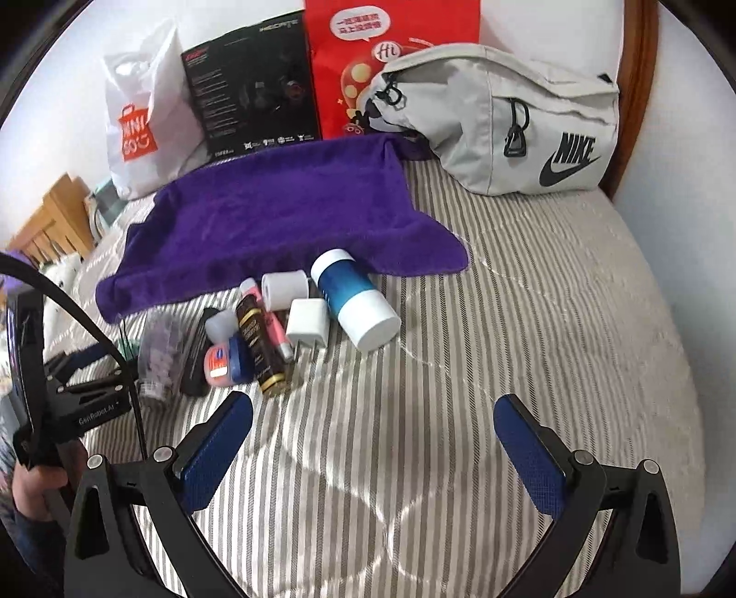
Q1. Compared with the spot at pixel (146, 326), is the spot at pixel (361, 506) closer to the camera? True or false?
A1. True.

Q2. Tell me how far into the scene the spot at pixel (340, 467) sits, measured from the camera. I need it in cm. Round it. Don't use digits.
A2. Sixteen centimetres.

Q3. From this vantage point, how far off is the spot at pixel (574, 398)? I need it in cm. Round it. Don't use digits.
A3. Seventeen centimetres.

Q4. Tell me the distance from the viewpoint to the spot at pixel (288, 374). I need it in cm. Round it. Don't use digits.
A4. Nineteen centimetres.

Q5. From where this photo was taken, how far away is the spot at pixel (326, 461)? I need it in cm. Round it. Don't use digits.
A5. Sixteen centimetres.

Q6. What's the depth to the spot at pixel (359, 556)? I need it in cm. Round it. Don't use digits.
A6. Twelve centimetres.

